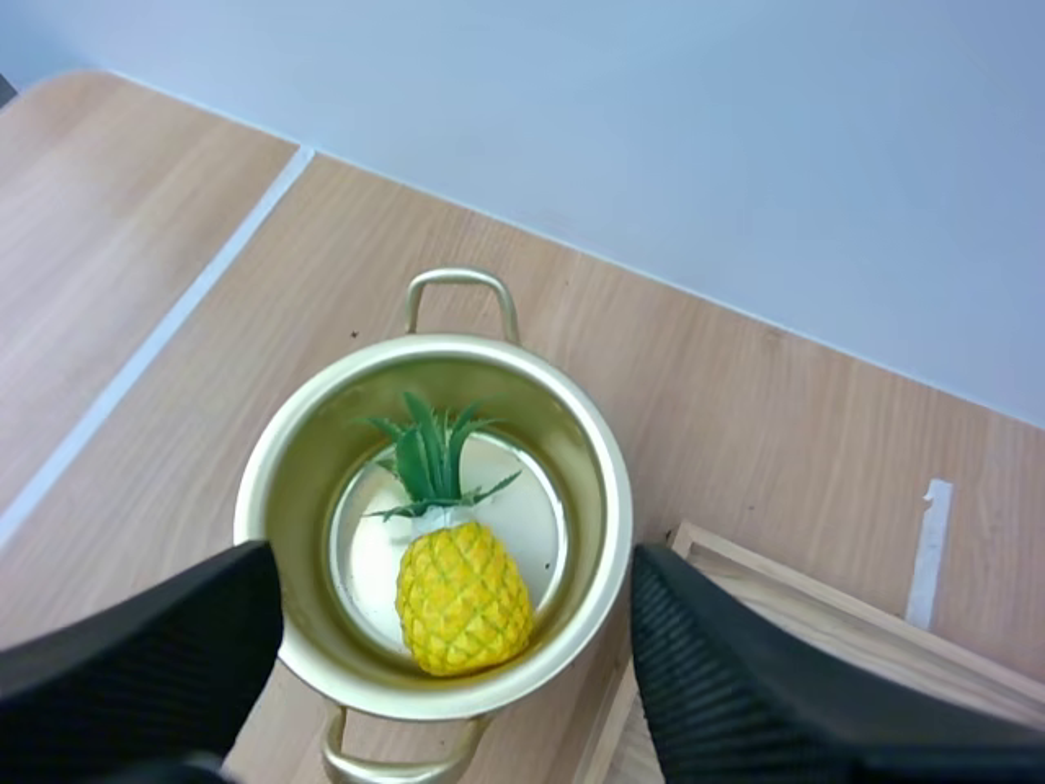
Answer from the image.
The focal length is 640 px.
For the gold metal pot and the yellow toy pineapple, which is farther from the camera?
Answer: The gold metal pot.
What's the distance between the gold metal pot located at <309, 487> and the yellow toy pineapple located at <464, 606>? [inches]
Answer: Roughly 3.9 inches.
